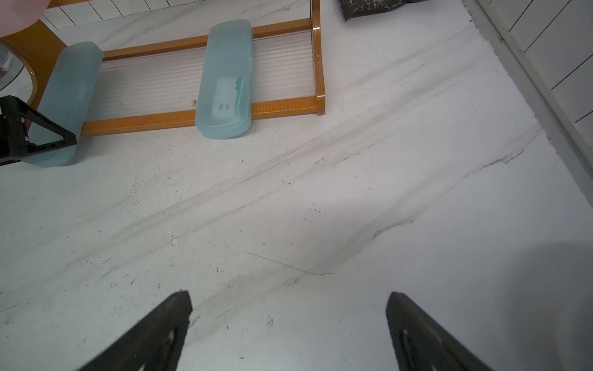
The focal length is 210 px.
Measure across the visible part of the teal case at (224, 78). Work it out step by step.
Physical size ≈ 7.8 cm
Endpoints: (201, 78), (251, 79)
Apparent size = √((251 − 201)² + (79 − 78)²) = 50 px
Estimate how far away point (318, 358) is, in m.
0.192
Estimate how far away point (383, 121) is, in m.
0.281
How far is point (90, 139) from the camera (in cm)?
33.9
